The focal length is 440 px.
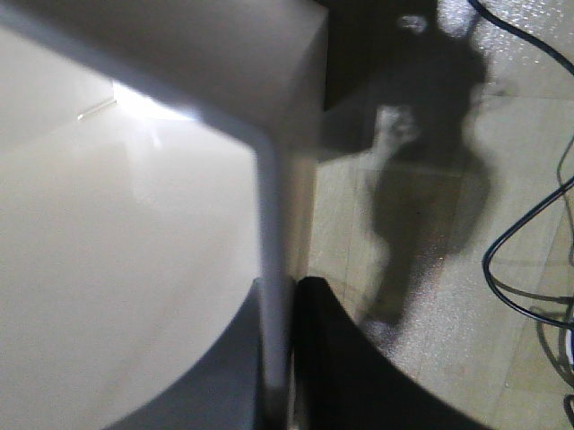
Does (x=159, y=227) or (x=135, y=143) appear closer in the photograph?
(x=159, y=227)

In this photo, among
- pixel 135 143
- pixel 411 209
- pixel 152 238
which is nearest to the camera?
pixel 152 238

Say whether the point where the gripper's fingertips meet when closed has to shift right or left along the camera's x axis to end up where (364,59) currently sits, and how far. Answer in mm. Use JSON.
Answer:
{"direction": "right", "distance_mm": 88}

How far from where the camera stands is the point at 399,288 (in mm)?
648

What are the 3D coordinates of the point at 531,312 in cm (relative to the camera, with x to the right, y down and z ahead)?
(32.9, 15.3, 61.2)

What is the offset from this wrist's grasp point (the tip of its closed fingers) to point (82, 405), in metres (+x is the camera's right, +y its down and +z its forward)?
(-0.093, 0.062, 0.081)

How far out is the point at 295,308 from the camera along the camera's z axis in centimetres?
9.7

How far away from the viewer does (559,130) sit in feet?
1.72

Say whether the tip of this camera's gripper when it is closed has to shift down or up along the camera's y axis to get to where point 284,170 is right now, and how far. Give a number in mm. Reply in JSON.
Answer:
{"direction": "up", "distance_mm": 36}

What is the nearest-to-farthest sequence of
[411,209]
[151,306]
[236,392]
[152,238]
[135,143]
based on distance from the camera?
1. [236,392]
2. [151,306]
3. [152,238]
4. [135,143]
5. [411,209]

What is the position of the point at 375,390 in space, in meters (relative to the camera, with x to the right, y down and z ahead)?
(0.014, 0.031, 0.072)

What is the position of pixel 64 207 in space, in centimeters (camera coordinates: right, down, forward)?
(-17.1, 0.5, 34.0)

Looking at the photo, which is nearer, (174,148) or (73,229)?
(73,229)

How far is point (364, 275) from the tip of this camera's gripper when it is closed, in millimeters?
546

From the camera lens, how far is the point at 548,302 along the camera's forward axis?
60.9 cm

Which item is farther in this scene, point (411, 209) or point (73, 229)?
point (411, 209)

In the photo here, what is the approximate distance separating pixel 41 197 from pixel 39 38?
0.32 metres

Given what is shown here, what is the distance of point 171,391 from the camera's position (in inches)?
3.28

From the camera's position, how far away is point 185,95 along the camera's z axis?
2.99 inches

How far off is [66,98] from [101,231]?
0.25m

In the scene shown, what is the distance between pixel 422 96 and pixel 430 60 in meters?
0.04

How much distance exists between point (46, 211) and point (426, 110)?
420 mm

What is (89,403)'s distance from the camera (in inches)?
7.97

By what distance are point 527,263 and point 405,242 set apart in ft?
0.52

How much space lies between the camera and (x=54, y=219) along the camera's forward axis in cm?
31.8

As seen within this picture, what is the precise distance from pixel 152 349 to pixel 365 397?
182 mm

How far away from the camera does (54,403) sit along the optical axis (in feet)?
0.65
